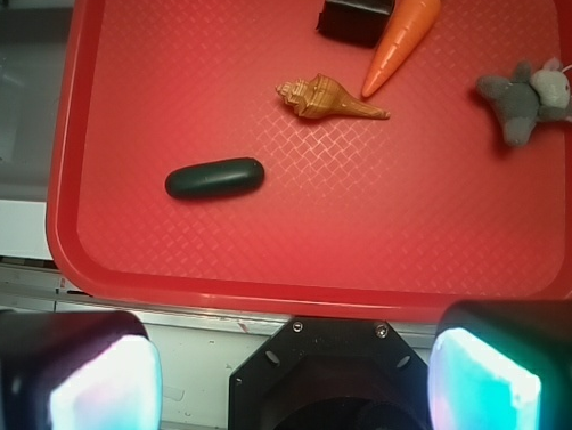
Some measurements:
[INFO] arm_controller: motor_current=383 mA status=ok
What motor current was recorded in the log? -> 383 mA
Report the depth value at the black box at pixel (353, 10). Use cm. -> roughly 26.1 centimetres
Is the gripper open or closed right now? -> It's open.
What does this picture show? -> It shows a robot gripper's view of a red tray holding a handful of small, mixed objects.
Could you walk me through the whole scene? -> A camera looks down on a textured red tray with a few small items spread across it: a spiral shell, a dark rounded capsule shape, an orange carrot, a black block and a grey plush toy. The two gripper fingers, lit with pink and cyan light, show at the bottom corners with a dark mount between them. Pale and grey surfaces are visible beyond the tray's edge.
